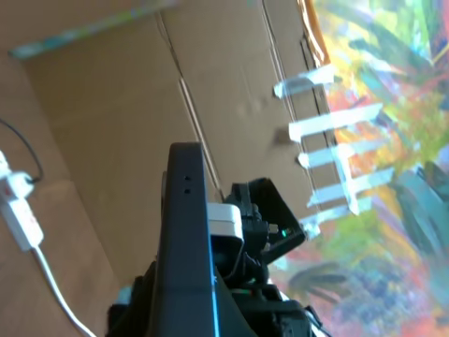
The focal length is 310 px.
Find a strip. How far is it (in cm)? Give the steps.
Position in the image: (309, 126)
Opposite edges: (289, 134), (381, 107)
Span in the image = sqrt((381 - 289)**2 + (134 - 107)**2) = 96 px
Physical span ~ 31.4 cm
Depth = focal length * physical span / span in the image = 310 * 31.4 / 96 = 101.4 cm
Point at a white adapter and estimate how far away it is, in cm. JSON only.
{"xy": [9, 183], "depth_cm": 54.8}
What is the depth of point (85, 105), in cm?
93.5
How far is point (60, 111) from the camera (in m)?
0.94
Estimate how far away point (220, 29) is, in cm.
90.8
